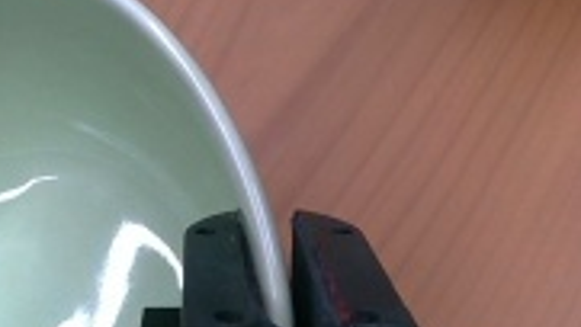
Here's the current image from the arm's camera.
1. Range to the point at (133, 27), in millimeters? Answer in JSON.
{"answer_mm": 93}
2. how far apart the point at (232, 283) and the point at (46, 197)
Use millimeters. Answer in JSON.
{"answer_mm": 93}
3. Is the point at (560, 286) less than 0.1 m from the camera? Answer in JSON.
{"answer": false}
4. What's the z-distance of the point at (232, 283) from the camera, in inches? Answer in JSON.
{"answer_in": 3.3}
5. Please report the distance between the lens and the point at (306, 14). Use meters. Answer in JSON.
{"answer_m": 0.205}
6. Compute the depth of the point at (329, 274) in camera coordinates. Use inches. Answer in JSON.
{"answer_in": 3.5}
